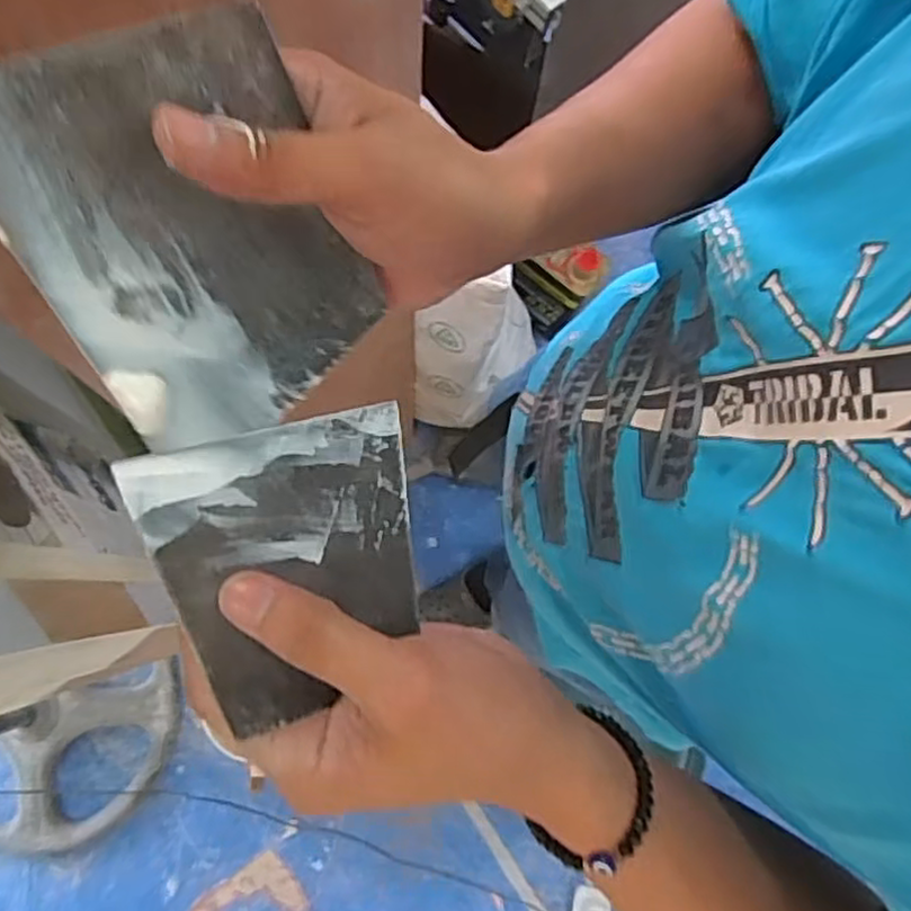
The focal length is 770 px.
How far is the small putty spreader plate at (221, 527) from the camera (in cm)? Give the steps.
Edges: (252, 433), (314, 716)
Physical span ≈ 10.2 cm
Span in pixels = √((314 − 252)² + (716 − 433)²) = 290 px
Distance = focal length × physical span ÷ span in pixels = 770 × 10.2 ÷ 290 = 27.1 cm
